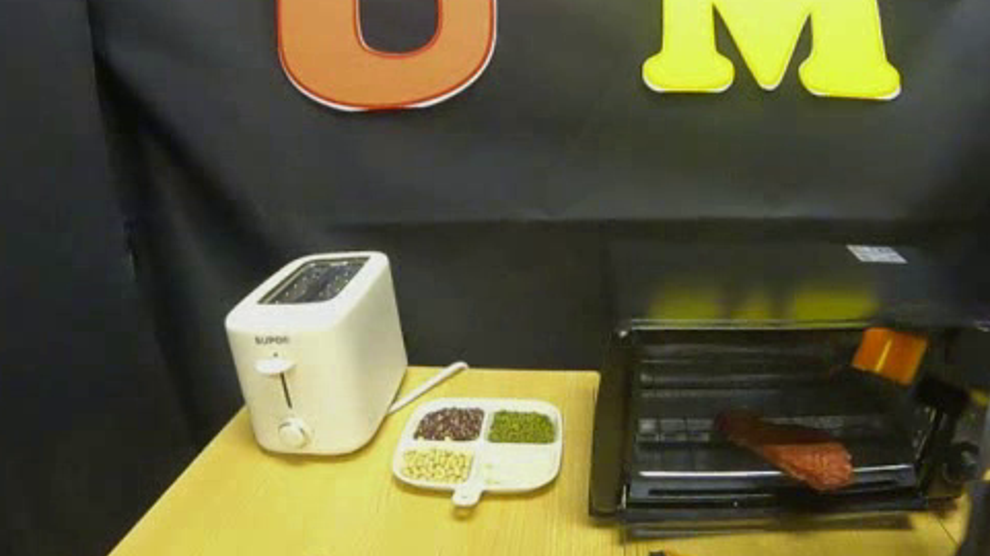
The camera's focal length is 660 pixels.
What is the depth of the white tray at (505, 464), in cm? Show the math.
Physical size ≈ 14.7 cm
Opposite edges: (394, 452), (560, 452)
Size in the image = 560 - 394 = 166 px
Depth = focal length × physical size / size in the image = 660 × 14.7 / 166 = 58.4 cm
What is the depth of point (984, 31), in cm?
62.1
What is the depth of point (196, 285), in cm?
76.2
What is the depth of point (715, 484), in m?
0.46
